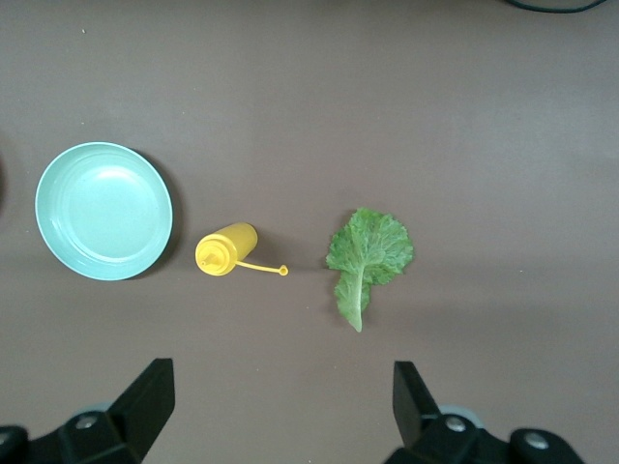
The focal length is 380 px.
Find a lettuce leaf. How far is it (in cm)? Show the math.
Location: (370, 250)
Endpoints: (337, 297), (394, 219)
Apparent size = √((394 - 337)² + (297 - 219)²) = 97 px
Physical size ≈ 14.0 cm
Depth = focal length × physical size / apparent size = 380 × 14.0 / 97 = 54.8 cm
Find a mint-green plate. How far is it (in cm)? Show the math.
Location: (102, 203)
Endpoints: (103, 142), (103, 279)
Apparent size = 279 - 142 = 137 px
Physical size ≈ 19.8 cm
Depth = focal length × physical size / apparent size = 380 × 19.8 / 137 = 54.9 cm
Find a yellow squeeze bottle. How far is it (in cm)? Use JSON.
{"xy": [222, 250], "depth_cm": 40.7}
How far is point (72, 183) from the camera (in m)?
0.540
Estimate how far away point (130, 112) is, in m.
0.535
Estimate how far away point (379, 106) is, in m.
0.526
